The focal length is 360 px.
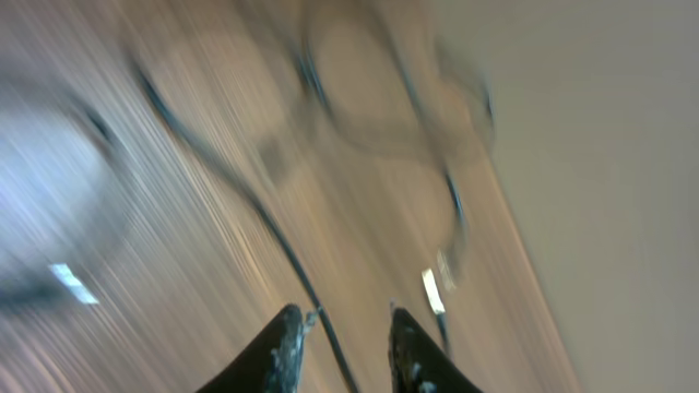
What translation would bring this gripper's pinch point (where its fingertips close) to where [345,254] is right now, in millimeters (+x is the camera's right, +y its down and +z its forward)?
(-3, 21, 246)

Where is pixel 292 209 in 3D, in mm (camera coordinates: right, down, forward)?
(-51, 10, 315)

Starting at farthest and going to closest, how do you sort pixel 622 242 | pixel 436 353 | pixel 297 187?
pixel 622 242
pixel 297 187
pixel 436 353

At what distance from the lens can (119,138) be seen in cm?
24.3

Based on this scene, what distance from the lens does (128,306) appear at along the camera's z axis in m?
0.231

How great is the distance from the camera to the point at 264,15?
330mm

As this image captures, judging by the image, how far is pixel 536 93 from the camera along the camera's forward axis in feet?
1.412

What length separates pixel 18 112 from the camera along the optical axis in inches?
8.38

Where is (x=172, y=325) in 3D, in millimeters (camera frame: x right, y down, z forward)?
(-124, 89, 245)

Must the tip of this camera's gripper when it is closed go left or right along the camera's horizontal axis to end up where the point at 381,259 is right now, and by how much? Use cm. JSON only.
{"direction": "right", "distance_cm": 3.4}

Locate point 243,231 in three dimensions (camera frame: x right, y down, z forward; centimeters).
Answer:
(-8.6, 2.8, 28.5)

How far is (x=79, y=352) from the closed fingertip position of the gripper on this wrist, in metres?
0.211

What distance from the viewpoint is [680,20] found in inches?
12.59

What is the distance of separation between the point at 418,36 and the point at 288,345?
47.2 centimetres

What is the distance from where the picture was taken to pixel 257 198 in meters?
0.297

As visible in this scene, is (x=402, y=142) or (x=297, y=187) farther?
(x=402, y=142)

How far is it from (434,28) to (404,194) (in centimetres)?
24.6

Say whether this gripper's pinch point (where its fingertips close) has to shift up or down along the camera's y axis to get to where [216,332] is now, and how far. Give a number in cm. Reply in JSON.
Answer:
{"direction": "down", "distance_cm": 6.6}

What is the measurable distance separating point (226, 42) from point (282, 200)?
0.144m

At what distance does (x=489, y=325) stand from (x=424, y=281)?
13.6 centimetres

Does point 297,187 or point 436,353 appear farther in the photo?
point 297,187

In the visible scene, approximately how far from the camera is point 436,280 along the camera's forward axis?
412 millimetres

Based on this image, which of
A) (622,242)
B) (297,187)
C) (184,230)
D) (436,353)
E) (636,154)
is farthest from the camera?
(622,242)

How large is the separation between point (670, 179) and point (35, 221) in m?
0.561

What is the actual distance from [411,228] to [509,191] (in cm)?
20.5

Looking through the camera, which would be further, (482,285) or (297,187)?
(482,285)

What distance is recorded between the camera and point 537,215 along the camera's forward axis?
50.2 cm
